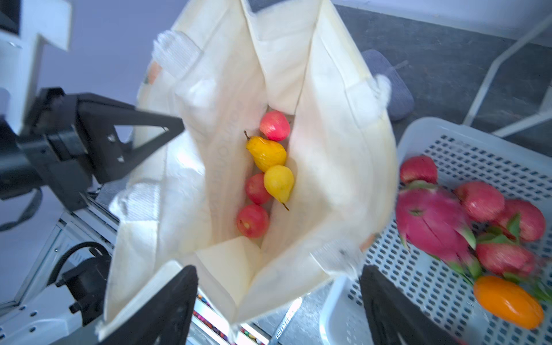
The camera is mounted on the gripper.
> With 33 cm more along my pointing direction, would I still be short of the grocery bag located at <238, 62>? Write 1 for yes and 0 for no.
0
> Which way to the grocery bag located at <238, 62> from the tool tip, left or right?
Left!
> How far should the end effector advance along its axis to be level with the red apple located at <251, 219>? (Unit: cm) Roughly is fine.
Around 22 cm forward.
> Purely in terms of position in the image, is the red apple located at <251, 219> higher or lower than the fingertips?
In the image, the red apple located at <251, 219> appears higher than the fingertips.
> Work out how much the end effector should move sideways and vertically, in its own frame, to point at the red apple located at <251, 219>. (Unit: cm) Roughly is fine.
The alignment correction needed for the red apple located at <251, 219> in the gripper frame is 5 cm to the left and 16 cm down.
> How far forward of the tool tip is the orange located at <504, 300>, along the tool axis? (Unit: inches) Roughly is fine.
That'd be 3 in.
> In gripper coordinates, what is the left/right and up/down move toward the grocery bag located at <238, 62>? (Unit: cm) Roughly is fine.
Move the gripper 5 cm to the left and 9 cm up.
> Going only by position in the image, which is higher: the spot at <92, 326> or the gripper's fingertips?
The gripper's fingertips are higher in the image.
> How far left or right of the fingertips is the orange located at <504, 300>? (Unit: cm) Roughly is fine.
Maybe 29 cm to the right.
